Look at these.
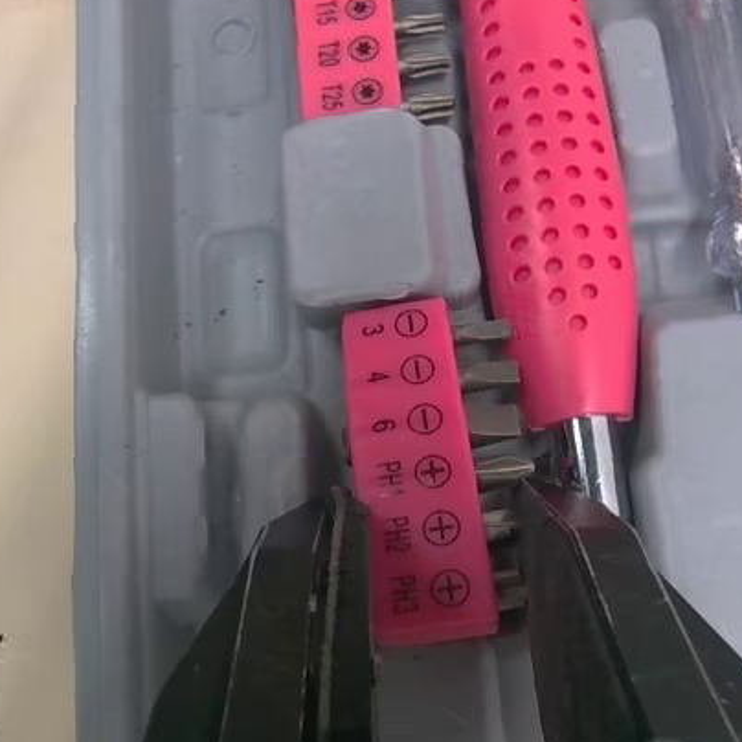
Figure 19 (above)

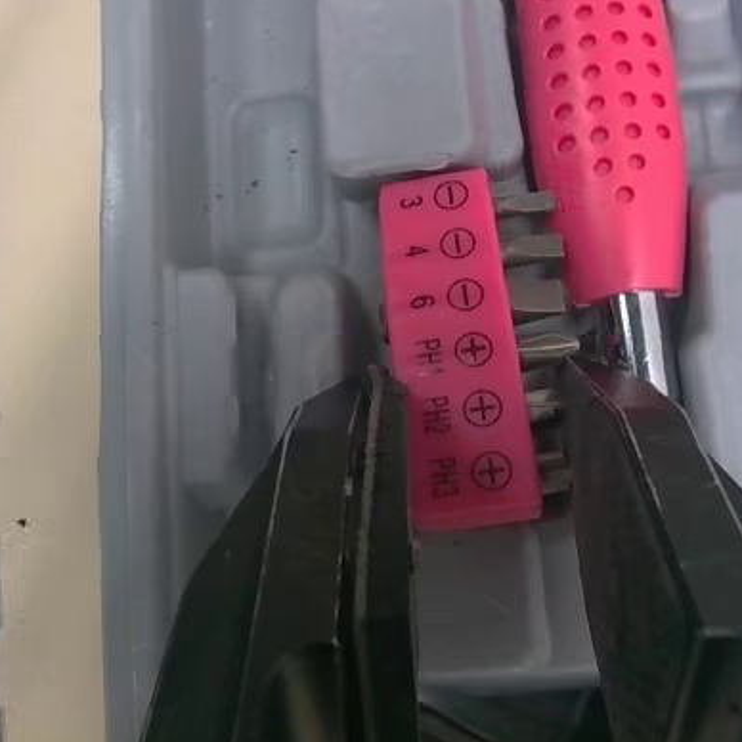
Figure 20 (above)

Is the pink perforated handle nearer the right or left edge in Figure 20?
right

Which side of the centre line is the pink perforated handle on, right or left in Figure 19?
right

